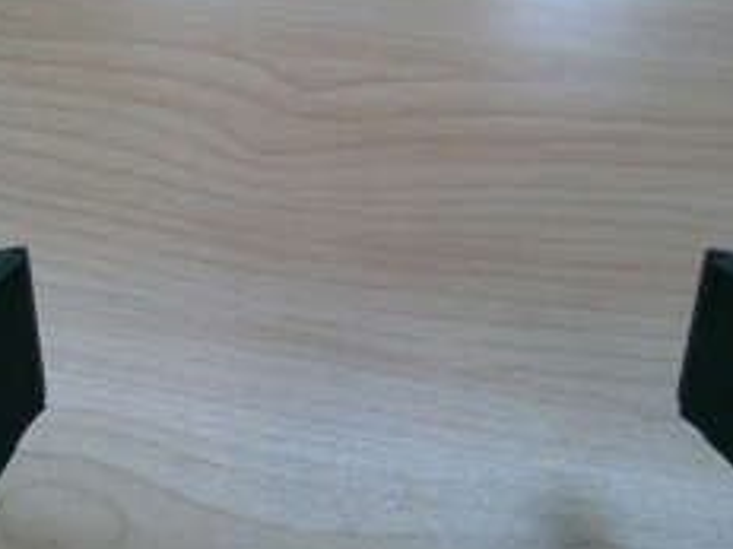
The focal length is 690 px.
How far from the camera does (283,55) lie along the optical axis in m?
0.199

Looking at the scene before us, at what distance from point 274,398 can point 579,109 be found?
111 millimetres

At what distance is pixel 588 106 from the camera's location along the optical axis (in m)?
0.188

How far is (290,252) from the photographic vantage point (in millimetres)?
162

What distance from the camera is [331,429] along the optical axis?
5.51 inches

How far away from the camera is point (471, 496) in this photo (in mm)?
134

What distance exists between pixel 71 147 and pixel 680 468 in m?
0.162

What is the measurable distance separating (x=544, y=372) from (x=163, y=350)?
0.265 feet

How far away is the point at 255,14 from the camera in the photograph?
210 mm

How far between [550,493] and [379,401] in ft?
0.118

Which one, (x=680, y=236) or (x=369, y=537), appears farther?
(x=680, y=236)

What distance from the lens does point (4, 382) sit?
0.081 metres

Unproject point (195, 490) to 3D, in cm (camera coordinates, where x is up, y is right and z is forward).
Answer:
(-4.2, -3.3, 13.3)

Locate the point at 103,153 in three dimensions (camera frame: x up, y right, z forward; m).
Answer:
(0.033, -0.071, 0.179)

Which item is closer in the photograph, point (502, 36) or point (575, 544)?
point (575, 544)

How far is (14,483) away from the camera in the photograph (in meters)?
0.132

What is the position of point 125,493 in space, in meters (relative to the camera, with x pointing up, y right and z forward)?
(-0.043, -0.047, 0.132)

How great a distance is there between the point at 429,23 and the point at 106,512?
159mm

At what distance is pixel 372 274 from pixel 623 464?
63mm

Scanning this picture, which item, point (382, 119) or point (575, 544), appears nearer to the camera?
point (575, 544)

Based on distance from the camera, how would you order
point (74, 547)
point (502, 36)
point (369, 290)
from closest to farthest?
point (74, 547)
point (369, 290)
point (502, 36)

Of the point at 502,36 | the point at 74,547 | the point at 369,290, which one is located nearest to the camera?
the point at 74,547

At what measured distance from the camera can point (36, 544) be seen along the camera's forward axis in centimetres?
12.7
